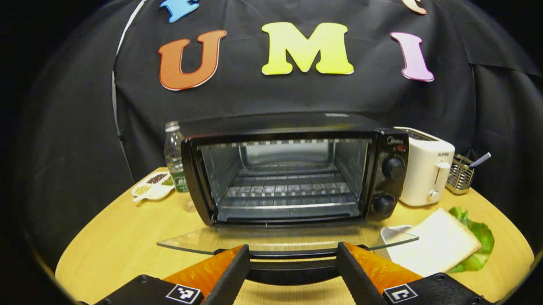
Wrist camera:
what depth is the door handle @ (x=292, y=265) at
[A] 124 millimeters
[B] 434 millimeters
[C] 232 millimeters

A

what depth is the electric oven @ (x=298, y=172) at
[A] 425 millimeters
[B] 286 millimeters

A

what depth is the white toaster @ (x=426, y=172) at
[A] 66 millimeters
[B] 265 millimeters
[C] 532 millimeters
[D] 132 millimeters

B

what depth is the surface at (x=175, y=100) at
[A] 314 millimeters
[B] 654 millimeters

B

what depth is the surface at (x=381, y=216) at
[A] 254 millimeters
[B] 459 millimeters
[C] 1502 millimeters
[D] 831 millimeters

A

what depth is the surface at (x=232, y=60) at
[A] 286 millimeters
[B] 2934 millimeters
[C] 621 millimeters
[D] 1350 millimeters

C

